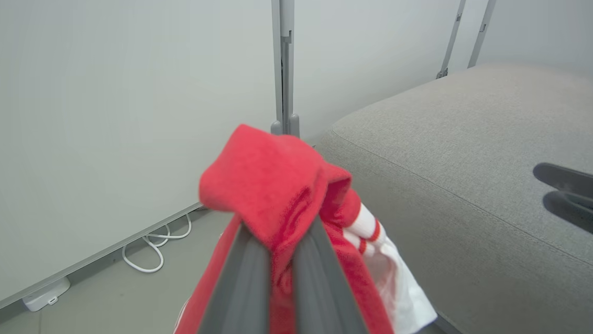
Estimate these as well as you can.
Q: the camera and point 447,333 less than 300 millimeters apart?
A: no
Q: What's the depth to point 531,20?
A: Looks like 42.1 inches.
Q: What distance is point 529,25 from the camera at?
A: Estimated at 42.7 inches.
